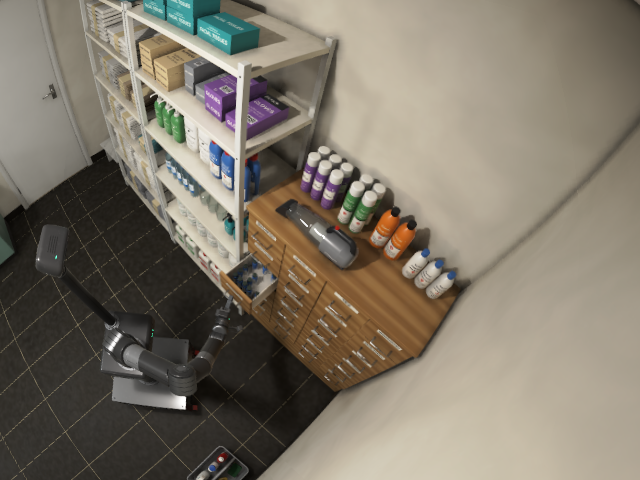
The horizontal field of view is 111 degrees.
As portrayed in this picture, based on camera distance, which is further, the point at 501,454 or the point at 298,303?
the point at 298,303

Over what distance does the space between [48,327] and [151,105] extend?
76.55 inches

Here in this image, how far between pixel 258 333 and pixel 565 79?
235.6 centimetres

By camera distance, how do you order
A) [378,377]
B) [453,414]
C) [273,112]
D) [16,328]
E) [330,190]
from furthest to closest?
[16,328] > [378,377] > [330,190] > [273,112] > [453,414]

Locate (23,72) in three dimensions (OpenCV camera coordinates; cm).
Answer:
(-237.8, -134.4, 163.1)

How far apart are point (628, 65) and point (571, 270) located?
1.787 ft

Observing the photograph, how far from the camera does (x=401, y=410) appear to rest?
33.08 inches

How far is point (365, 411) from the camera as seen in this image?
116.3 cm

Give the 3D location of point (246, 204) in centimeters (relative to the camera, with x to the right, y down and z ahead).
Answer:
(-32.6, -15.7, 143.3)

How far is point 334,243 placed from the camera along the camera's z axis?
1.197 m

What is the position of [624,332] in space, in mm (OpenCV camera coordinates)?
(379, 115, 275)

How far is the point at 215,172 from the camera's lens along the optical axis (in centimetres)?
144.2

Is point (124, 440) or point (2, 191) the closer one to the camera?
point (124, 440)

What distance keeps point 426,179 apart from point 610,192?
2.205 ft

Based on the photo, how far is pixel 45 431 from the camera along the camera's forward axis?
5.049 ft

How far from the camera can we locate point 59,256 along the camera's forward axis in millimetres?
814

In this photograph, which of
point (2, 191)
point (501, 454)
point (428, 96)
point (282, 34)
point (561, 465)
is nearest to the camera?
point (561, 465)

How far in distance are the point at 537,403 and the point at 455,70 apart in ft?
2.852

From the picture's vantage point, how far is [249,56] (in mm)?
880

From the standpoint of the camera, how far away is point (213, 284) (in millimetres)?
2508

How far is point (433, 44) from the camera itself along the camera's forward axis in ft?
2.671

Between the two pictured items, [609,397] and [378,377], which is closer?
[609,397]

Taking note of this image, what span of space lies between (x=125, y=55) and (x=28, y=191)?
219.7 cm
